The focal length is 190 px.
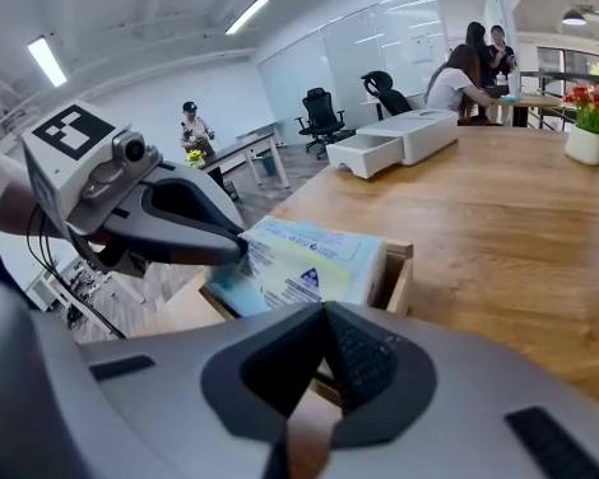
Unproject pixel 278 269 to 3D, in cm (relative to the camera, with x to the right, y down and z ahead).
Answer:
(-1.4, 2.0, 13.1)

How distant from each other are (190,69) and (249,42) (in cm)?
158.7

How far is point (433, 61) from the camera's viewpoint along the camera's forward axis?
1.684 metres

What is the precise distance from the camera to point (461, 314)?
0.146 metres

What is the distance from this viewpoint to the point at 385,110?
2498mm

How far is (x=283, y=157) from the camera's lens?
4.052m

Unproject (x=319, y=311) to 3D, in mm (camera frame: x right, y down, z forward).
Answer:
(10, 41, 107)

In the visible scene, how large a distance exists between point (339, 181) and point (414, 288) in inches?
13.02

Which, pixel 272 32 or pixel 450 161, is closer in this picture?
pixel 450 161

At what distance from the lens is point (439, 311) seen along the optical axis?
0.525 ft

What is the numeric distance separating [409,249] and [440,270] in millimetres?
94

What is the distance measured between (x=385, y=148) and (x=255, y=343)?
0.430m

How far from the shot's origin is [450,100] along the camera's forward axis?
82.4cm

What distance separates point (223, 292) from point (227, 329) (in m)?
0.082

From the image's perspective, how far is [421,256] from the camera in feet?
0.703

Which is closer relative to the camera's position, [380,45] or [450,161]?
[450,161]

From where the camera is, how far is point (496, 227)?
7.26 inches

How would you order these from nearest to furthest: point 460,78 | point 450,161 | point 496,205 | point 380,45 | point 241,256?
point 241,256 → point 496,205 → point 450,161 → point 460,78 → point 380,45

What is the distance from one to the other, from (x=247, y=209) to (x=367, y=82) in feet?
6.664

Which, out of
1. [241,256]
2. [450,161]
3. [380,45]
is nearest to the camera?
[241,256]

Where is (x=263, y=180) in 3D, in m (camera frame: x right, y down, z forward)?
(-0.648, -1.017, 3.228)

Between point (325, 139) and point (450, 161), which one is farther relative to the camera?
point (325, 139)

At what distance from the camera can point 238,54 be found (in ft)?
10.651
